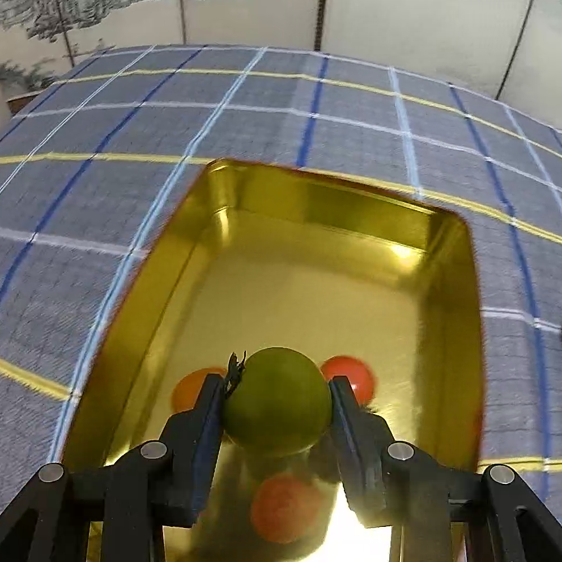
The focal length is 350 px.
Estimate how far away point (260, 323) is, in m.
0.21
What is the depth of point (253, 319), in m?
0.21
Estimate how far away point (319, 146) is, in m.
0.31
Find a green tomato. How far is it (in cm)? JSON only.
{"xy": [276, 399], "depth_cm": 9.7}
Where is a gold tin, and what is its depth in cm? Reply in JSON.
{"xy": [467, 306], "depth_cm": 17.7}
